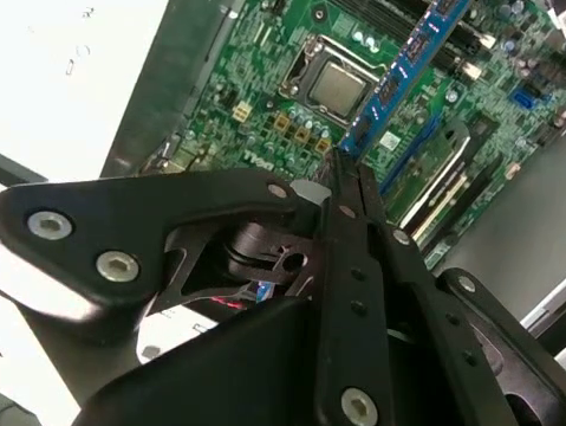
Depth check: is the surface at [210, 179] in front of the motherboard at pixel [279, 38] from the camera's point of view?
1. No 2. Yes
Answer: 2
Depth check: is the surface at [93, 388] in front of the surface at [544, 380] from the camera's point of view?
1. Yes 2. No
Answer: 1
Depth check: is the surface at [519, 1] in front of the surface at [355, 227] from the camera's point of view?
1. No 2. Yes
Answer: 1
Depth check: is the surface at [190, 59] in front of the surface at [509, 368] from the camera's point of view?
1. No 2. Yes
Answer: 1
